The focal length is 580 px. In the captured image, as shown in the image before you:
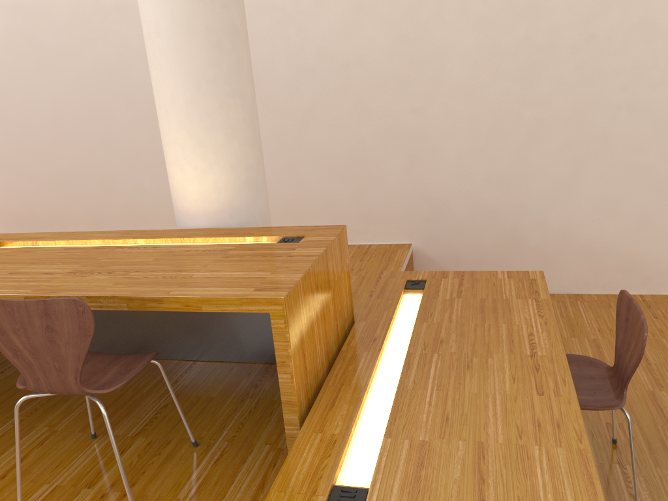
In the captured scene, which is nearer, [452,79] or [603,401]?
[603,401]

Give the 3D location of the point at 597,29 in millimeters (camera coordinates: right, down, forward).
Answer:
(1551, -1305, 3410)

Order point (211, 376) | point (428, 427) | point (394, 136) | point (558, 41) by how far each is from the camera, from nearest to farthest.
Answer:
point (428, 427) < point (211, 376) < point (558, 41) < point (394, 136)

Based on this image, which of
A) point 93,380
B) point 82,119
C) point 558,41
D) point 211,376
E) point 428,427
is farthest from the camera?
point 82,119

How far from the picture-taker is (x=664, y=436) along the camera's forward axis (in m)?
2.39

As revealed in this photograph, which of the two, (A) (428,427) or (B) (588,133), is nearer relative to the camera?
(A) (428,427)

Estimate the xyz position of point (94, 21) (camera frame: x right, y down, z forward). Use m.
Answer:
(-1.72, -1.65, 4.16)

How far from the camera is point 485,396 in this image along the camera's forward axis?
1706mm

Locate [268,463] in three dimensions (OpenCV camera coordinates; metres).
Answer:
(-0.21, 0.69, 1.86)

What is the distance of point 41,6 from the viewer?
4227 millimetres

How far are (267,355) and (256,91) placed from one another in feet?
7.20

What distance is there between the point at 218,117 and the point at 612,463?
208 cm

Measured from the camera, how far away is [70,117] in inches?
175

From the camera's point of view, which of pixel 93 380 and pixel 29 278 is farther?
pixel 29 278

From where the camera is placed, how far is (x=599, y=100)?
139 inches

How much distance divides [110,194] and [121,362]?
10.0 feet

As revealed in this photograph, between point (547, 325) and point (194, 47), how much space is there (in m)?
1.70

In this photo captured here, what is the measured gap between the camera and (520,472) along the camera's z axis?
1377 millimetres

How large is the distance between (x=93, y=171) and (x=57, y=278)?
2872 mm

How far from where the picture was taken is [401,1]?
11.9 ft

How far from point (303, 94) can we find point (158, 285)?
8.20 feet

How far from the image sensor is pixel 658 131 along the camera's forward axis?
3.49 meters

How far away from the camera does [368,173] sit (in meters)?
4.01
